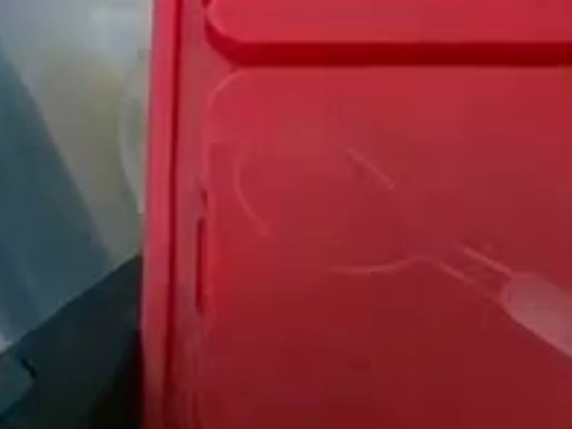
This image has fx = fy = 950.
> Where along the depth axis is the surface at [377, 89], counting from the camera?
around 78 millimetres
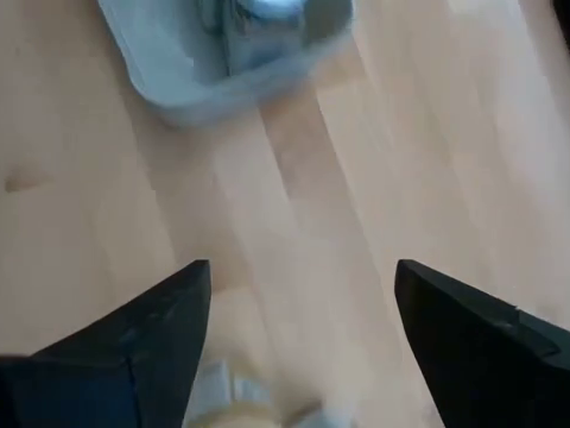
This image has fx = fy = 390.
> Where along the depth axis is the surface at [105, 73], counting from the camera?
around 277 millimetres
